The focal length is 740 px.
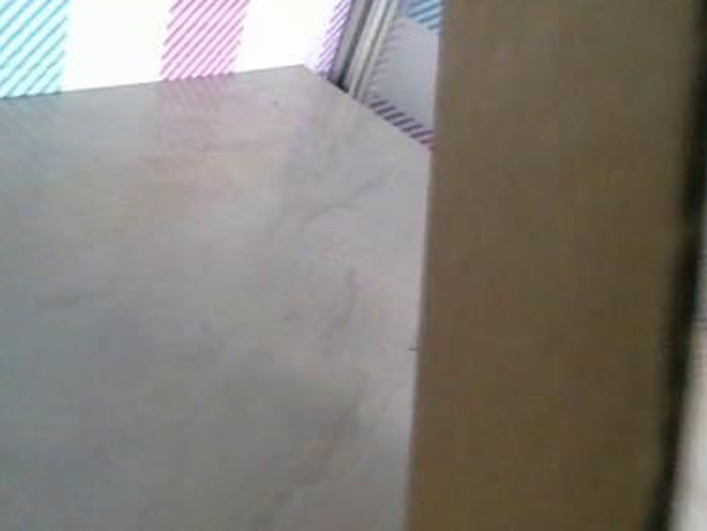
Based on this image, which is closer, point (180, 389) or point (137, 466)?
point (137, 466)

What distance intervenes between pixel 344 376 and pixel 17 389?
16.3 centimetres

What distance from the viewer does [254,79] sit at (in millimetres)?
690

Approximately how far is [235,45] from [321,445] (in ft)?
1.396

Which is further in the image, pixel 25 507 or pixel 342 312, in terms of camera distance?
pixel 342 312

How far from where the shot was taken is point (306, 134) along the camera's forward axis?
0.638 metres

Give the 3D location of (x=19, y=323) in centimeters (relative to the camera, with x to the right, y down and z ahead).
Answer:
(-15.8, 2.8, 35.6)

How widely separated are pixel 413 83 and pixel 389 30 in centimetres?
5.9

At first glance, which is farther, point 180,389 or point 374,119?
point 374,119

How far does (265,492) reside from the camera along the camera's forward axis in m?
0.324

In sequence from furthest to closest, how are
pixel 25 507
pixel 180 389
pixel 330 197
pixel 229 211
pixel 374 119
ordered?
pixel 374 119, pixel 330 197, pixel 229 211, pixel 180 389, pixel 25 507

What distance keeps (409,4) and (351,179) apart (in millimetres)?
267

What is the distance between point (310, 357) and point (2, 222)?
182 millimetres

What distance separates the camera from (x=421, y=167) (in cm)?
66.9

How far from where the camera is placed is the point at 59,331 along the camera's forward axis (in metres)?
0.361

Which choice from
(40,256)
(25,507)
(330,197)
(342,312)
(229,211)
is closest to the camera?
(25,507)

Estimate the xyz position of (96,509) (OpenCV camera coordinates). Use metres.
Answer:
(-0.102, 0.097, 0.290)

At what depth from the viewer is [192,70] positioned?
642 mm

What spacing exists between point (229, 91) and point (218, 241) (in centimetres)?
22.9

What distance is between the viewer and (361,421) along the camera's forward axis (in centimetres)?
38.1

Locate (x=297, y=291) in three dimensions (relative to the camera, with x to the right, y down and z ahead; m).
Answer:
(-0.034, 0.017, 0.454)

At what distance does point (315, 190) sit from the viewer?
566 mm

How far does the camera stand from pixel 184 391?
0.357 meters
